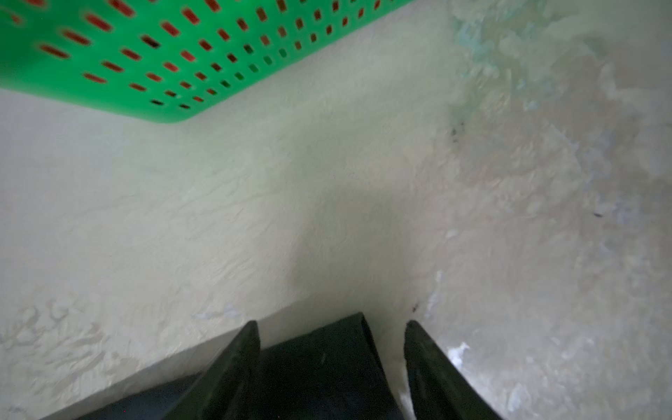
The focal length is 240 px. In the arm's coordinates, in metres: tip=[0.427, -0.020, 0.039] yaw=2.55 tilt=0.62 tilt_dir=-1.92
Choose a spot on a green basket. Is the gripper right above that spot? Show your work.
Green basket: pixel (152, 60)
Spot straight below the gripper: (335, 327)
Error right in the picture ≈ -0.052 m
Error up in the picture ≈ 0.093 m
Picture right, in the arm's axes = (cos(yaw), sin(yaw)) = (cos(2.55), sin(2.55)) = (-0.830, 0.558)
Picture up, in the arm's axes = (-sin(yaw), cos(yaw)) = (-0.558, -0.830)
Move = error right × picture right + error up × picture up = -0.052 × (-0.830, 0.558) + 0.093 × (-0.558, -0.830) = (-0.009, -0.106) m
Goal = tip + move = (0.427, -0.020) + (-0.009, -0.106) = (0.418, -0.126) m
Distance to move = √((-0.009)² + (-0.106)²) = 0.106 m
Lined up (within 0.02 m)? 0.106 ≥ 0.02, so no
